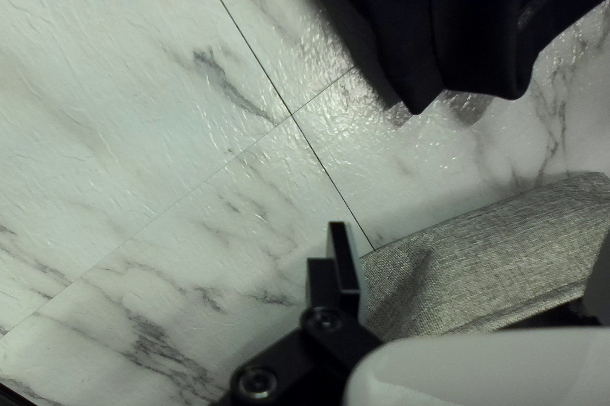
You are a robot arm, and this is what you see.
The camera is 0.30 metres above the floor.
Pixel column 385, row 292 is 0.04 metres above the floor.
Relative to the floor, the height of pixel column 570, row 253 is 0.09 metres.
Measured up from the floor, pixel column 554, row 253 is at 0.09 metres.
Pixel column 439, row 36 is 0.02 metres above the floor.
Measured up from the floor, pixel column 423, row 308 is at 0.09 metres.
